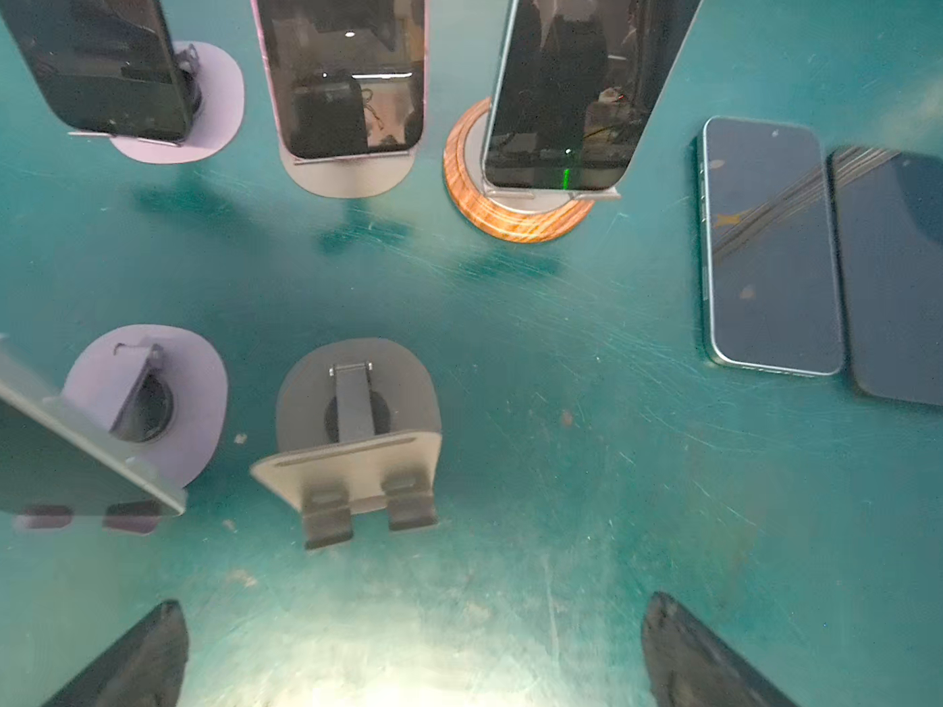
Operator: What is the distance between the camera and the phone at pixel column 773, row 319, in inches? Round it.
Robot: That's 10 in.
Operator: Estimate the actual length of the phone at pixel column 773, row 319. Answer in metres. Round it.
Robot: It's 0.15 m long.
